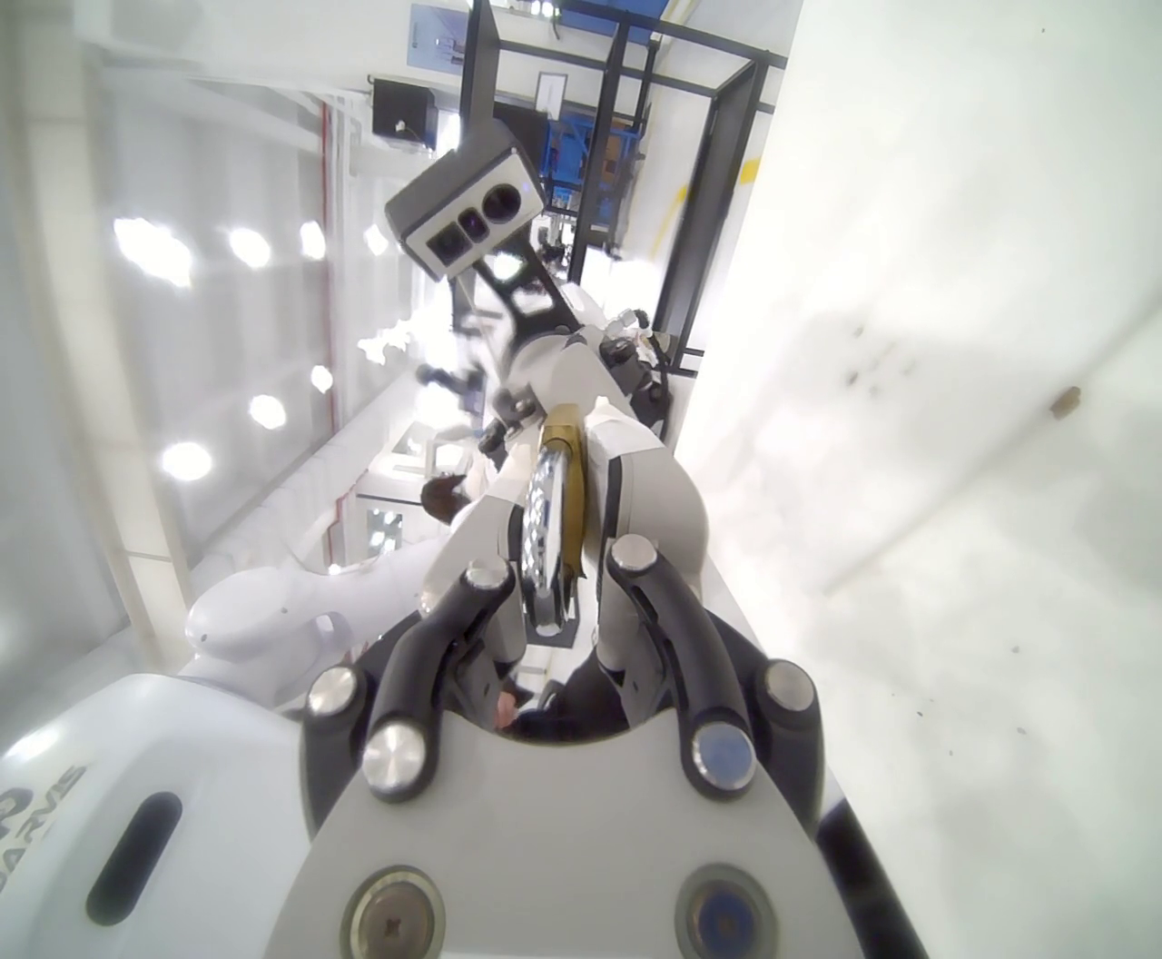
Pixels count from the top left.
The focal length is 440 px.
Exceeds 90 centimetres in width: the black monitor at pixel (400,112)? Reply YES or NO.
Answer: NO
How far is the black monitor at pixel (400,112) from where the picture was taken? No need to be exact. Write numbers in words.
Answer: Four hundred nineteen centimetres
